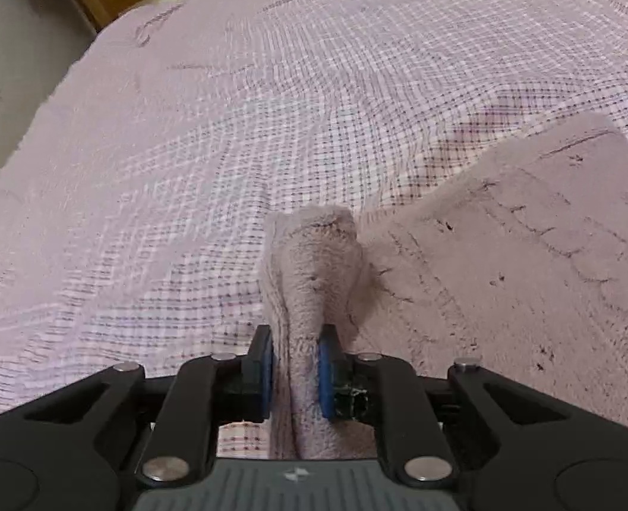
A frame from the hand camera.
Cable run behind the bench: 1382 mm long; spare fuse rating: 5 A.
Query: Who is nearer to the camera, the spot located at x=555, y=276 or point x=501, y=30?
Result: spot located at x=555, y=276
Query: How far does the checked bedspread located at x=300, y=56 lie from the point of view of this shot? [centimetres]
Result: 45.0
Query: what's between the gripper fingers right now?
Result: a fold of dusty pink fabric
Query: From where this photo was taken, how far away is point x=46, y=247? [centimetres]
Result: 38.7
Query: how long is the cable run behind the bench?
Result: The cable run behind the bench is 1382 mm long.
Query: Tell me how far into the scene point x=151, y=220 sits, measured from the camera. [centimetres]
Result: 34.1
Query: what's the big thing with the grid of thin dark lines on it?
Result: It's a pale checked cloth, something like a bedspread or sheet.
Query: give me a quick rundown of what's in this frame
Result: A black two-finger gripper comes in from the bottom edge with a fold of pinkish fabric between its fingers. The rest of that fabric lies to the right, on top of a pale checked cloth that fills most of the view. A bit of plain greyish surface shows in the top left corner.
